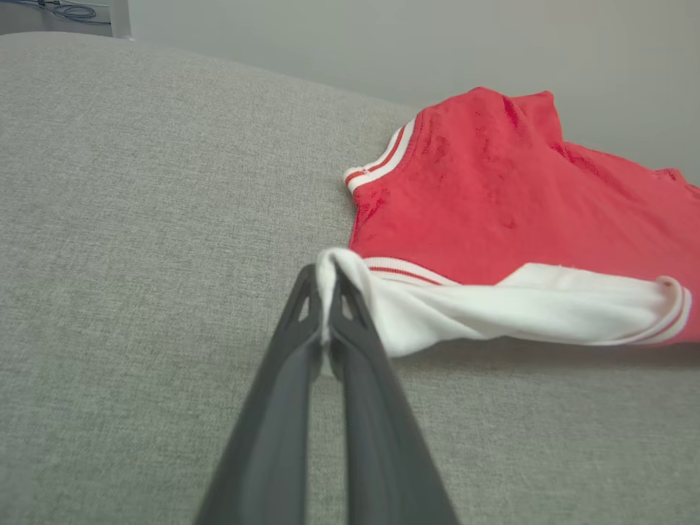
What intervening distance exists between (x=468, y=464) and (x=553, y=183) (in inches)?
7.93

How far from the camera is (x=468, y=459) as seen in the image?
148 mm

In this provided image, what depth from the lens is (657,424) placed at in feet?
0.617

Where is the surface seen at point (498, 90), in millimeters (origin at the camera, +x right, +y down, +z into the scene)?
(232, -272, 571)

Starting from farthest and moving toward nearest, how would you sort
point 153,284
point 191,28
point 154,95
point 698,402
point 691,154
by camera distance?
point 691,154, point 191,28, point 154,95, point 698,402, point 153,284

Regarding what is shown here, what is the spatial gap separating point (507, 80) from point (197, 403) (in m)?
0.624

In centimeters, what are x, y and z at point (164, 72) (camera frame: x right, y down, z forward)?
(-14.4, -14.9, 25.6)

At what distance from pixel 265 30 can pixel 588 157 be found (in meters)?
0.447

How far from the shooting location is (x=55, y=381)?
11.4cm

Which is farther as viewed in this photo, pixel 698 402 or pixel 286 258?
pixel 698 402

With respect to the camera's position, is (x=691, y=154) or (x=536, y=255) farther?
(x=691, y=154)

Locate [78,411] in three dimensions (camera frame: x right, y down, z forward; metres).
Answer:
(-0.093, 0.052, 0.112)

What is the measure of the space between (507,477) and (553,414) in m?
0.041

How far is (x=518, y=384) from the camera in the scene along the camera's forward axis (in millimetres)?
175

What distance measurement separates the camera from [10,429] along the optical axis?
103 millimetres

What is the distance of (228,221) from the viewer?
179mm

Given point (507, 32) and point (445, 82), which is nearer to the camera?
point (507, 32)

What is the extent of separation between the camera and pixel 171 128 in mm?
213

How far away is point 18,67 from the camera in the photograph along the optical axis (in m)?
0.218

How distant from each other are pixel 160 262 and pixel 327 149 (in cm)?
13.9

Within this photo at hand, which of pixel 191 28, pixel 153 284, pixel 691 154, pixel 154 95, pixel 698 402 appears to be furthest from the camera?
pixel 691 154

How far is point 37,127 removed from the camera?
184 mm

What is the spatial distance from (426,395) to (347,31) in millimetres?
521
